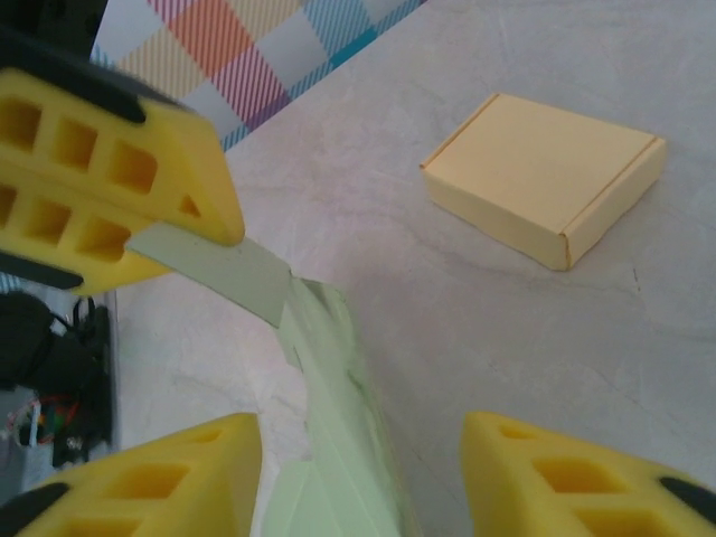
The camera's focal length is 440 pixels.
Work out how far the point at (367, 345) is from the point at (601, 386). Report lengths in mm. roughly 171 millimeters
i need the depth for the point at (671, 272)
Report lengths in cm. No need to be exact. roughly 29 centimeters
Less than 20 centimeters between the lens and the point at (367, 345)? no
